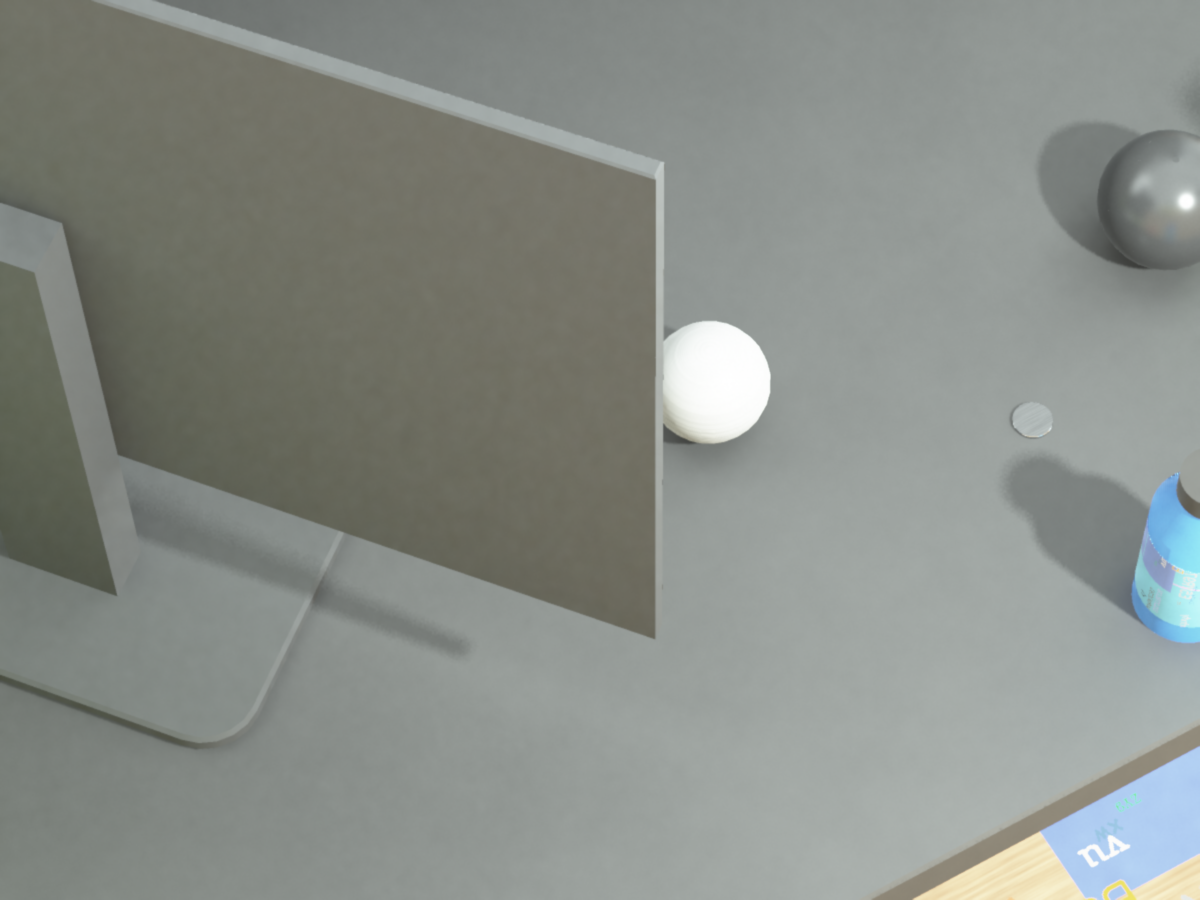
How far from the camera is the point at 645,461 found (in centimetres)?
149.0

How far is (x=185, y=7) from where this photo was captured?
190.9 centimetres

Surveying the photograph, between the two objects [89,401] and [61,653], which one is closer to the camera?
[89,401]

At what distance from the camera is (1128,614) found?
5.667ft

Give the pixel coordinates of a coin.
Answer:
[1032, 420]

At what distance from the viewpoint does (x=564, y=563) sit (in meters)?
1.590

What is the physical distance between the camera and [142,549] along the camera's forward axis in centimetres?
173.9

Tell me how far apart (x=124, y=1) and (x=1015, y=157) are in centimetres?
62.2

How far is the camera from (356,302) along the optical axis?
1472 mm

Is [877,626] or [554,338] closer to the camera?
[554,338]

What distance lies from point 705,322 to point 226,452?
25.3cm

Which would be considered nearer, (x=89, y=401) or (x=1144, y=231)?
(x=89, y=401)

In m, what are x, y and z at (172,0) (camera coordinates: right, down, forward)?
(-0.216, -0.227, 1.911)

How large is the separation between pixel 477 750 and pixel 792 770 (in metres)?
0.141

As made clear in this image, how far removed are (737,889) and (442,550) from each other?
200mm

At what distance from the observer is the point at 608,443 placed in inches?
58.63

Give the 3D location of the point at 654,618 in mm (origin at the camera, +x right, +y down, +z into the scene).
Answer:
(23, 71, 1600)

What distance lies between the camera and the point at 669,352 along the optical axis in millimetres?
1743
